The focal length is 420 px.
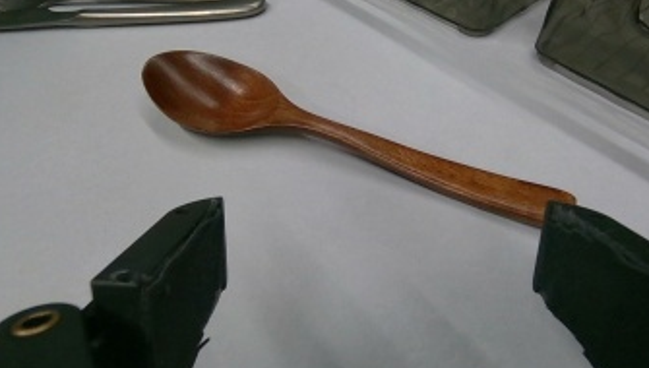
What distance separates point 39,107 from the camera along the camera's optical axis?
8.28 inches

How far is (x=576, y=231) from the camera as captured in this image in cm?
7.5

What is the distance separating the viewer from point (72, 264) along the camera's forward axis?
0.152 meters

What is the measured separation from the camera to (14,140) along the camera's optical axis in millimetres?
196

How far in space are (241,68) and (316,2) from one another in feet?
0.288

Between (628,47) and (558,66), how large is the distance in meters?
0.035

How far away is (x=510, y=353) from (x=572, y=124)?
0.103 metres

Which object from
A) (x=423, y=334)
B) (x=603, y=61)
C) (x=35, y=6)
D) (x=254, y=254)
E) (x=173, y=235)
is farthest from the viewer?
(x=35, y=6)

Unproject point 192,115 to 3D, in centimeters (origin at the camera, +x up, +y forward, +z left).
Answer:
(2.9, 17.8, 5.5)

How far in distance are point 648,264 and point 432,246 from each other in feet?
0.270

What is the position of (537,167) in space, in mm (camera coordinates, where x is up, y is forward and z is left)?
(6, 159, -82)

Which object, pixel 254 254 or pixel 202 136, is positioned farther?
pixel 202 136

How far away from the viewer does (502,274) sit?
13.4cm

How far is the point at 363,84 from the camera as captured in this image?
19.9cm

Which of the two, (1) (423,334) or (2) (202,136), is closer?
(1) (423,334)

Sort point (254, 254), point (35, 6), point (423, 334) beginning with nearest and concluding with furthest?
point (423, 334)
point (254, 254)
point (35, 6)

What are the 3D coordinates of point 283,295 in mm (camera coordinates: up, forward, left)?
(-36, 137, 13)

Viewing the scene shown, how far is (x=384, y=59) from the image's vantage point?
20.9 cm

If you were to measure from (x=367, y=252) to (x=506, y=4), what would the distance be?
0.151 meters

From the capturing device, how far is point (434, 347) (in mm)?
122

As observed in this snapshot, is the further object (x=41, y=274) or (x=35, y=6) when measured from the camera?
(x=35, y=6)

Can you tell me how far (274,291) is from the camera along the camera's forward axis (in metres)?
0.138

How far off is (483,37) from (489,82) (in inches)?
1.38
